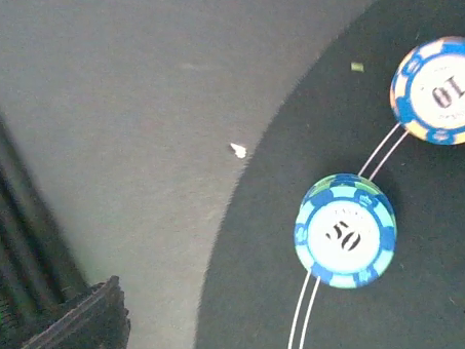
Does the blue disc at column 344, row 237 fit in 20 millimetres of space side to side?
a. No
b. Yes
a
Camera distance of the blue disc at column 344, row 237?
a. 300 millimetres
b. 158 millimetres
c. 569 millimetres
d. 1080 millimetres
b
